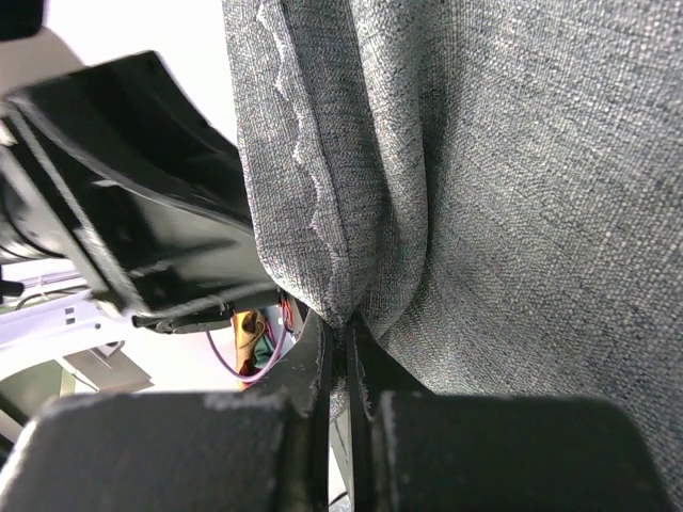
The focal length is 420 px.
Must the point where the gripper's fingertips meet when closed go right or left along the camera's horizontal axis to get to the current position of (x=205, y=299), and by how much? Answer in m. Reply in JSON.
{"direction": "left", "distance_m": 0.061}

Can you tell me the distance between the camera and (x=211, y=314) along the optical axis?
1.361 ft

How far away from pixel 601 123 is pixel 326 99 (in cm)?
7.4

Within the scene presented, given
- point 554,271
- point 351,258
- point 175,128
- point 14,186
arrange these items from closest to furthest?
point 554,271 → point 351,258 → point 14,186 → point 175,128

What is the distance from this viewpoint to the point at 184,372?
3.629 ft

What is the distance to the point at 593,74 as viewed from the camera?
8.3 centimetres

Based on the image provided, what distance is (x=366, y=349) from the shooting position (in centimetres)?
10.0

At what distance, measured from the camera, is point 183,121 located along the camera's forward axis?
0.196 metres

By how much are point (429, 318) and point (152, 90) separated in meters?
0.161

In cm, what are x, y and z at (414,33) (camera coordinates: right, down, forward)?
(2.0, -6.4, 11.8)

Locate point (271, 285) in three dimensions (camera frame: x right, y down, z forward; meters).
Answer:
(-0.033, 0.011, 0.184)

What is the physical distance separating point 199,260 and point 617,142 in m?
0.158

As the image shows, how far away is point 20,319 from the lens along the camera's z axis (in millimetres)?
400

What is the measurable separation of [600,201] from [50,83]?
184mm

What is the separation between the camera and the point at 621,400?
92 millimetres

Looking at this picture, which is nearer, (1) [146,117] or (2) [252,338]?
(1) [146,117]

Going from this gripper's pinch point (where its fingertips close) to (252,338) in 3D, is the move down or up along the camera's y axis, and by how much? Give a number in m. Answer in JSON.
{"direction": "down", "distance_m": 0.128}

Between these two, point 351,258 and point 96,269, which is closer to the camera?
point 351,258

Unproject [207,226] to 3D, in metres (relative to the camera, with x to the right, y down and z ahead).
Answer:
(-0.057, -0.014, 0.171)

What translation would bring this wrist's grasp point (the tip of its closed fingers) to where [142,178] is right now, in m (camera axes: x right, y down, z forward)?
(-0.077, -0.051, 0.013)

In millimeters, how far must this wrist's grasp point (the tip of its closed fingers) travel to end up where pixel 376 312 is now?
13

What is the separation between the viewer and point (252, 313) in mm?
796

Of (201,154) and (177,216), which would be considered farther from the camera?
(201,154)

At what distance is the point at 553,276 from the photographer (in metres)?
0.104

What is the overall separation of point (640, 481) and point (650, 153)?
0.069 meters

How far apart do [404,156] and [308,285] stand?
0.161ft

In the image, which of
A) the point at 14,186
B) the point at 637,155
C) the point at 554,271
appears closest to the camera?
the point at 637,155
